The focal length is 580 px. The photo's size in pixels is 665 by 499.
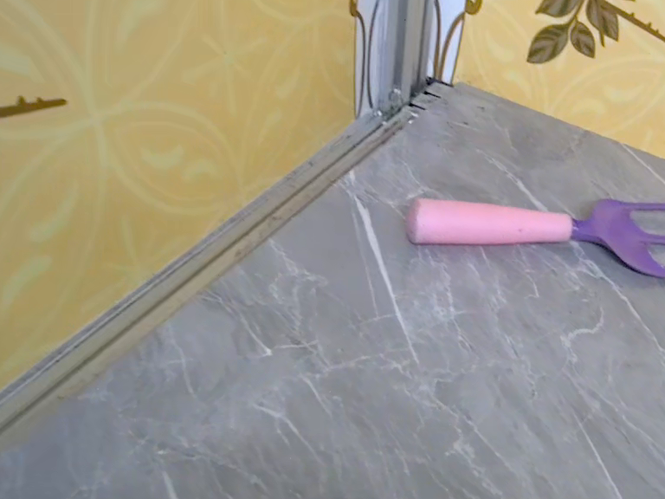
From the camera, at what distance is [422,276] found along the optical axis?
33.2cm

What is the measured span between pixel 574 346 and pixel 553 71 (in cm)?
28.8

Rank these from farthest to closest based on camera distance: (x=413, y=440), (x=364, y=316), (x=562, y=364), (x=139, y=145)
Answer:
(x=139, y=145)
(x=364, y=316)
(x=562, y=364)
(x=413, y=440)

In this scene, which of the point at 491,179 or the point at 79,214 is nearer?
the point at 79,214

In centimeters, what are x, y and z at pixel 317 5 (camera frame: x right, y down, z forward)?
(-0.5, -16.5, 44.6)

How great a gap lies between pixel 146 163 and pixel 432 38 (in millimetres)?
298

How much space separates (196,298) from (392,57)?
0.309 metres

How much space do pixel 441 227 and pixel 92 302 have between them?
0.199 metres

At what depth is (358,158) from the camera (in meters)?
0.432

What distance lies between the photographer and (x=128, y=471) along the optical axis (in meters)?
0.252

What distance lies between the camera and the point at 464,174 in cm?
41.3

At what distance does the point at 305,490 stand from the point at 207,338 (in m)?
0.094

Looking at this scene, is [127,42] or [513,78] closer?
[127,42]

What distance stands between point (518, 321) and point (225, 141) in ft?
0.740

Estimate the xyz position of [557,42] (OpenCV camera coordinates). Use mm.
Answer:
(195, -168, 478)

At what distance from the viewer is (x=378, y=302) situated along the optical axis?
31.9 cm

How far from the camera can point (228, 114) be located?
16.13 inches

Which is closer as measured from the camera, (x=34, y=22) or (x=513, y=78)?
(x=34, y=22)

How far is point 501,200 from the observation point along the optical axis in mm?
389

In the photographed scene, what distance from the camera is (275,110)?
1.466ft

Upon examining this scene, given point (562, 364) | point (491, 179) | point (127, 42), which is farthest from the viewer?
point (491, 179)

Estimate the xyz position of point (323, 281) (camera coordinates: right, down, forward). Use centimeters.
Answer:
(-0.1, 1.7, 33.0)

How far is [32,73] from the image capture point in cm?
29.6
